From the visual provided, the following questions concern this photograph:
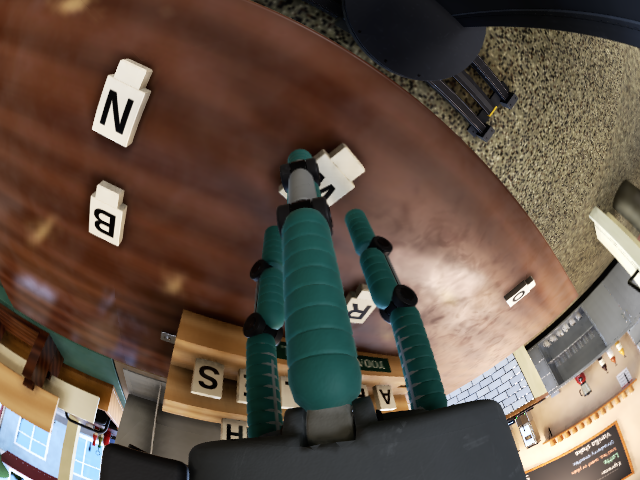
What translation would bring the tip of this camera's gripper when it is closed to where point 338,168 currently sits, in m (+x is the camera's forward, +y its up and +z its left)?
(0.006, 0.034, -0.019)

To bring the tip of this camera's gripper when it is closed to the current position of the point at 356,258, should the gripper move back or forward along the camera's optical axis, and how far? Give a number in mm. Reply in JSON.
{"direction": "forward", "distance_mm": 75}

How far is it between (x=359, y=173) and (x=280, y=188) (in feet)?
0.19

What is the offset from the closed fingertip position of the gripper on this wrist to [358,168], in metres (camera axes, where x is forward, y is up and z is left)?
(0.007, 0.034, -0.033)

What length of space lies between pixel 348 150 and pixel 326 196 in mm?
39

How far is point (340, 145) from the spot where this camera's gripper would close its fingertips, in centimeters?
5.4

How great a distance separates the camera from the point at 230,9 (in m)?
0.11

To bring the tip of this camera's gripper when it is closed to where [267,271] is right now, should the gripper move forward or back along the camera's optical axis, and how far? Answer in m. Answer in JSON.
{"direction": "back", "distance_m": 0.019}

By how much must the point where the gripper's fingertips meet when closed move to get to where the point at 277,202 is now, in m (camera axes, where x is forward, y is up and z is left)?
(0.028, 0.013, 0.028)

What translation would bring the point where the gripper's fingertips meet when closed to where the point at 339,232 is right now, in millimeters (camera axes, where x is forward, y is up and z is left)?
(54, -10, -22)

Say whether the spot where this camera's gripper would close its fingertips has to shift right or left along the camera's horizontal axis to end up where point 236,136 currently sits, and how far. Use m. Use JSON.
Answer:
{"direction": "left", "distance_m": 0.052}

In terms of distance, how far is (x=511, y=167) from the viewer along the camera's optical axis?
1077mm

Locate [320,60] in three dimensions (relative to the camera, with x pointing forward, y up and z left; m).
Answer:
(0.141, 0.114, 0.000)

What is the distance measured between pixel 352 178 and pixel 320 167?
0.03 m

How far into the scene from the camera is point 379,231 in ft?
0.77

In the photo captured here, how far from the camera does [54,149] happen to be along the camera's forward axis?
0.14 meters

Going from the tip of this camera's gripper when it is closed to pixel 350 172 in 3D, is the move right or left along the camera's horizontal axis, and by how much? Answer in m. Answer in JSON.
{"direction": "right", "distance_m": 0.027}

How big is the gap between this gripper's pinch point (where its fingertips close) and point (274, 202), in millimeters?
43

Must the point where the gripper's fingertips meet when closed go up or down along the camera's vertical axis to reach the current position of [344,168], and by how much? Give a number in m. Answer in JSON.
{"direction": "up", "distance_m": 0.034}

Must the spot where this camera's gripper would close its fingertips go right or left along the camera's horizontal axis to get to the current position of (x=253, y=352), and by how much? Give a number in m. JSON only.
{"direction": "left", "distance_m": 0.027}
